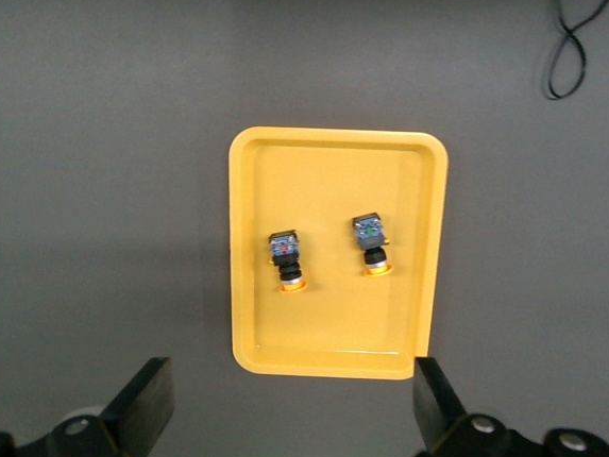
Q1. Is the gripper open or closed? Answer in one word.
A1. Open

Q2. Can you tell how far pixel (494, 355) is from the camera in centimetres? Tell me briefly.
A2. Roughly 57.6cm from the viewpoint.

Q3. What's the distance to pixel (434, 144) from the camera position in centimetres? Tell me briefly.
A3. Depth: 49.0cm.

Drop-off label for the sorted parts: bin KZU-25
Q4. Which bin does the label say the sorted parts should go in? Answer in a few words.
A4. Bin KZU-25

Q5. Find the depth of the table @ (293, 395). Report lengths in centimetres. Tell me briefly.
A5. Maybe 60.9cm.

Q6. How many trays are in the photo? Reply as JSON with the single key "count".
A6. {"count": 1}

Q7. The yellow tray @ (335, 162) and the table @ (293, 395): distance in centimetres? Tell me briefly.
A7. I'd say 34.8cm.

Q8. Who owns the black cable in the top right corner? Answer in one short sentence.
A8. The photo can't tell me who owns the cable.

